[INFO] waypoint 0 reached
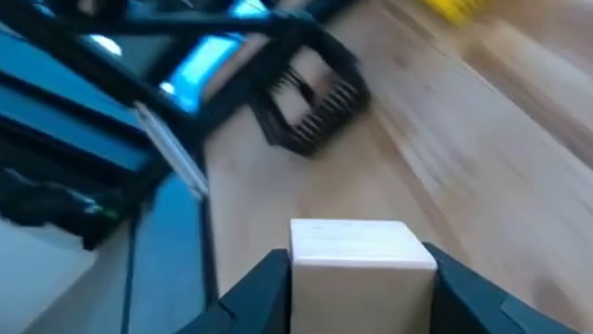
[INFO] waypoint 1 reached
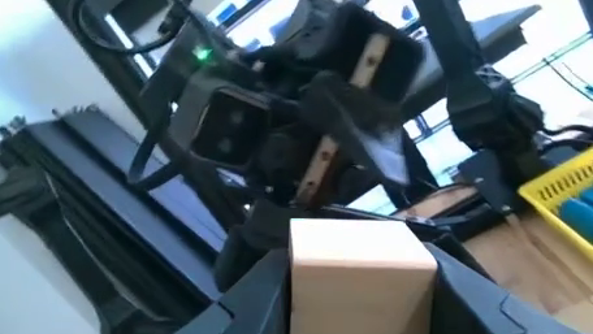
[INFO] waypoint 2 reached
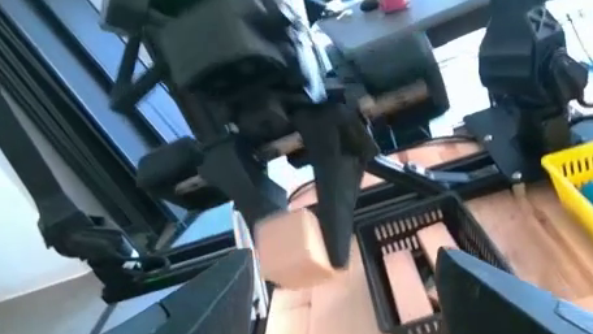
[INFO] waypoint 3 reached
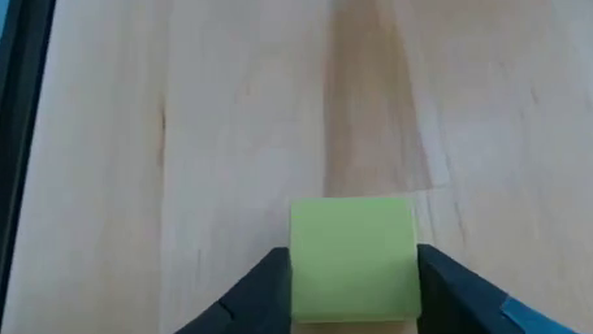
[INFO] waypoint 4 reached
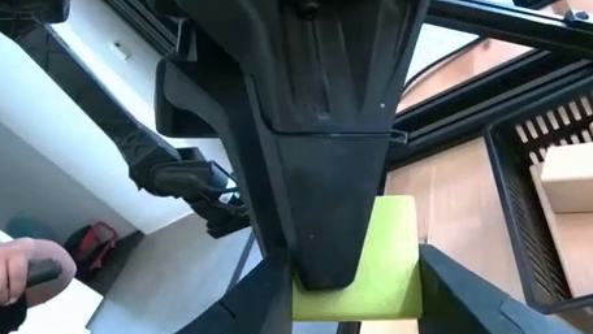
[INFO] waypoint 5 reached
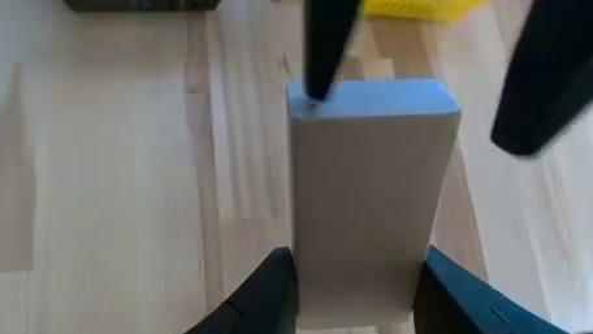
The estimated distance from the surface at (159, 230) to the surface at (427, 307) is 18 centimeters.
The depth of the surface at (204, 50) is 28 centimeters.
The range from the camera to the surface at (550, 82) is 8 centimeters.
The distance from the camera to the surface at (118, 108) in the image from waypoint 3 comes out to 14 centimeters.
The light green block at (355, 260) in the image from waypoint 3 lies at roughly 10 centimeters from the camera.
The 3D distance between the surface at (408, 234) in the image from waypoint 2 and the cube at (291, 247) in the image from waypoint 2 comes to 29 centimeters.
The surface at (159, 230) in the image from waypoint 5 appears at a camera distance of 24 centimeters.
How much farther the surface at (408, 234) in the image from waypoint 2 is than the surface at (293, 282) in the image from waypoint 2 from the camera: 25 centimeters.
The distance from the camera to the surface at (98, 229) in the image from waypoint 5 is 23 centimeters.
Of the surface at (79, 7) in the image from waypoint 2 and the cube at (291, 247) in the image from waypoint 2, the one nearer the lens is the cube at (291, 247) in the image from waypoint 2.
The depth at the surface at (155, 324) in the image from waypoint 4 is 241 centimeters.
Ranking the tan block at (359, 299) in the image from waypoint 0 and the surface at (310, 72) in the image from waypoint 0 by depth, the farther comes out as the surface at (310, 72) in the image from waypoint 0.
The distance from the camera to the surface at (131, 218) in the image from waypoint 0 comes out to 69 centimeters.
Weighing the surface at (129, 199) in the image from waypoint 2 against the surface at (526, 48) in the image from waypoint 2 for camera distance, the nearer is the surface at (526, 48) in the image from waypoint 2.
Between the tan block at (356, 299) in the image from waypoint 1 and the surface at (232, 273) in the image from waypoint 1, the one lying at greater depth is the surface at (232, 273) in the image from waypoint 1.
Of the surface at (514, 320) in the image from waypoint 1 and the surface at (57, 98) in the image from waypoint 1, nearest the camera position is the surface at (514, 320) in the image from waypoint 1.
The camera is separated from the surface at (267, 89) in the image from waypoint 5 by 28 centimeters.
